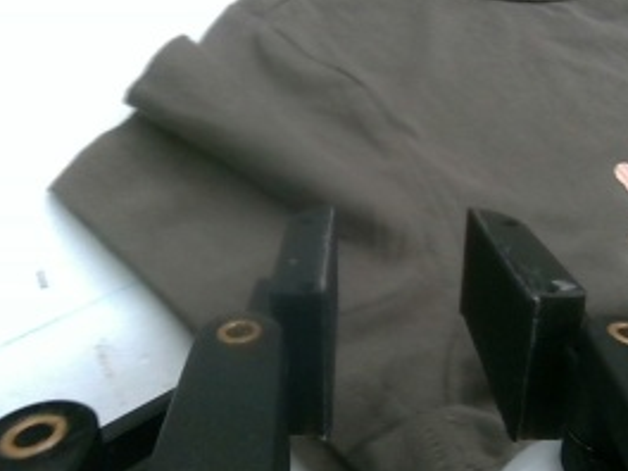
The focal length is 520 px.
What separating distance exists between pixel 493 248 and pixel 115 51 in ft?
0.47

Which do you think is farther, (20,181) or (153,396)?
(20,181)

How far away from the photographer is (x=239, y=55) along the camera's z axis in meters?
0.18

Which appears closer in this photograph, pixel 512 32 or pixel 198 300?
pixel 198 300

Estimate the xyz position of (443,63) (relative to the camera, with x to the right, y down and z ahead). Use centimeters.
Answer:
(4.6, -6.2, 18.1)

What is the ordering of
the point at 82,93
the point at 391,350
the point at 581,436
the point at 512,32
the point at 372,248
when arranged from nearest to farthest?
1. the point at 581,436
2. the point at 391,350
3. the point at 372,248
4. the point at 82,93
5. the point at 512,32

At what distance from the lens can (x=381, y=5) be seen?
0.639 ft

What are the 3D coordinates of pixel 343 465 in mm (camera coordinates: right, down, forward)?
(7, 51, 114)

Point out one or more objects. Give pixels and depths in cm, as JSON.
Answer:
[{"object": "sleeve cloth", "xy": [203, 162], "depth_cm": 14.6}]

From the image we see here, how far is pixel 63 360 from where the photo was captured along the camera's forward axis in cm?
12.3

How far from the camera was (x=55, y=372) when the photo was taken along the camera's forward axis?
122 mm

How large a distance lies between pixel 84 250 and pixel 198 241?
0.108 ft

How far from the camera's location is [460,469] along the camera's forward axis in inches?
4.22

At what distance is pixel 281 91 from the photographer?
0.17m

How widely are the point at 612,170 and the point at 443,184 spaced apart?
0.193 ft

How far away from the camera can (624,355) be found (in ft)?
0.21

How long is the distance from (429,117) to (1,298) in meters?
0.13

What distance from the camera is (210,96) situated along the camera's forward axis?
0.15 metres
